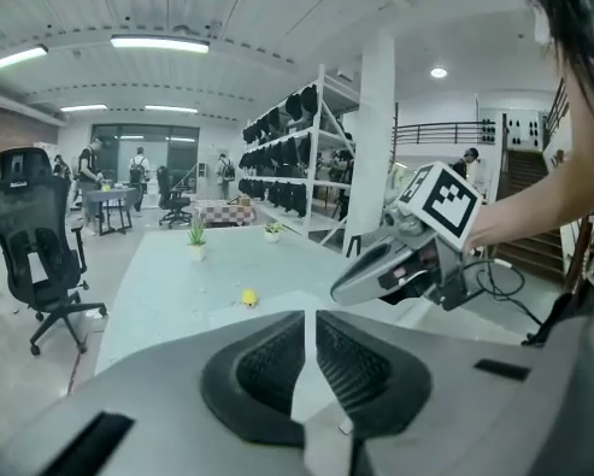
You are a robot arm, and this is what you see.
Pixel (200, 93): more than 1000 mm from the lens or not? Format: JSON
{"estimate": true}

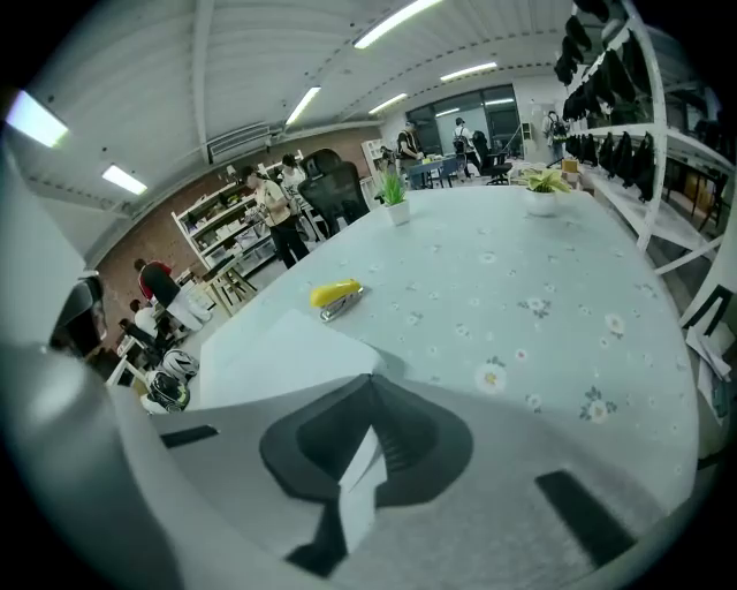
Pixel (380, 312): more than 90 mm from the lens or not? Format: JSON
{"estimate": true}

